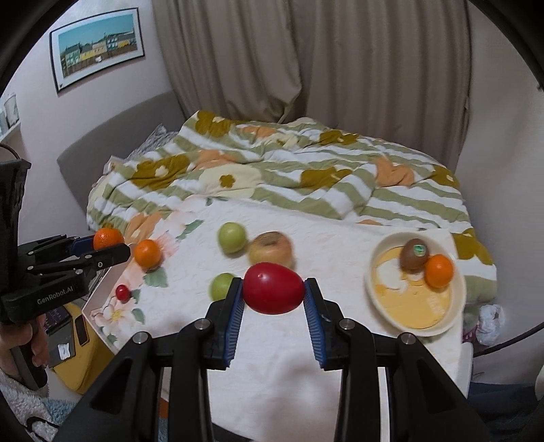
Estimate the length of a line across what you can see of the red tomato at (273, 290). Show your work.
Real size ≈ 2.8 cm
Endpoints: (269, 314), (278, 264)
Apparent size = √((278 − 269)² + (314 − 264)²) = 51 px
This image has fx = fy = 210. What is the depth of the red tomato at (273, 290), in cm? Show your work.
Distance from the camera = focal length × real size / apparent size = 210 × 2.8 / 51 = 11.5 cm
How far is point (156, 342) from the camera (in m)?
0.065
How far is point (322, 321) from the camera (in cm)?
7.8
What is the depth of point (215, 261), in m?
0.370
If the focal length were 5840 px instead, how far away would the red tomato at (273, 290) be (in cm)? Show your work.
Distance from the camera = focal length × real size / apparent size = 5840 × 2.8 / 51 = 320.6 cm
